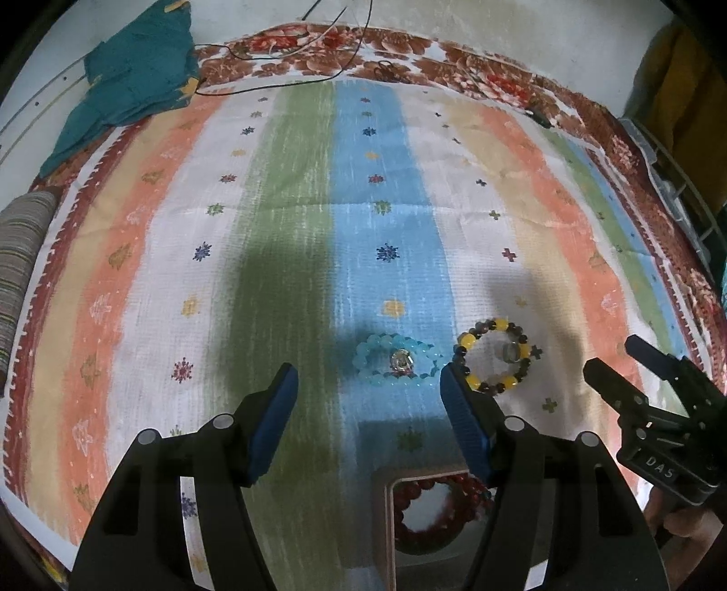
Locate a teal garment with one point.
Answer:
(131, 85)

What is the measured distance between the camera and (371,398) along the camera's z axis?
0.209 m

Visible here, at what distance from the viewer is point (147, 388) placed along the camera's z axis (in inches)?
6.91

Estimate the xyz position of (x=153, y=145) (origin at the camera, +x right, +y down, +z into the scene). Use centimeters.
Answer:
(-37.0, -26.6, 31.7)

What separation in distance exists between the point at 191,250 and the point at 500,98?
790mm

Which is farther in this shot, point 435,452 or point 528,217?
point 528,217

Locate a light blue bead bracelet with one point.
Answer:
[395, 362]

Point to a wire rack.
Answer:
(672, 182)

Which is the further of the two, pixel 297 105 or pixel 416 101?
pixel 416 101

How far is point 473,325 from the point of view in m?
0.251

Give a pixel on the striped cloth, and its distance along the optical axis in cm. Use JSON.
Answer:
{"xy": [296, 205], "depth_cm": 28.7}

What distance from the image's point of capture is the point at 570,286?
289mm

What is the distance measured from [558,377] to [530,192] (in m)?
0.284

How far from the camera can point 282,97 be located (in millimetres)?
399

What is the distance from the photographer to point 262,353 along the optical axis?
0.688ft

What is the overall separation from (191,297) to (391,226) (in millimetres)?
214

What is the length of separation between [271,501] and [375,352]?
0.484 ft

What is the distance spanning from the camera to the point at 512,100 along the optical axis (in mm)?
552

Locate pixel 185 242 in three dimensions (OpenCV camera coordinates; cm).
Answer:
(-19.2, -6.0, 24.4)

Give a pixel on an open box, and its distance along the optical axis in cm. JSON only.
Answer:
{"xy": [387, 523], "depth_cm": 11.9}

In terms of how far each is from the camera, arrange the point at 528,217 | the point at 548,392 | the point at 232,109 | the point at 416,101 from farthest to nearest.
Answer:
the point at 416,101
the point at 232,109
the point at 528,217
the point at 548,392

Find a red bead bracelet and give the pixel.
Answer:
[426,505]

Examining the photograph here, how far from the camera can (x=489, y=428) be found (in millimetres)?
75
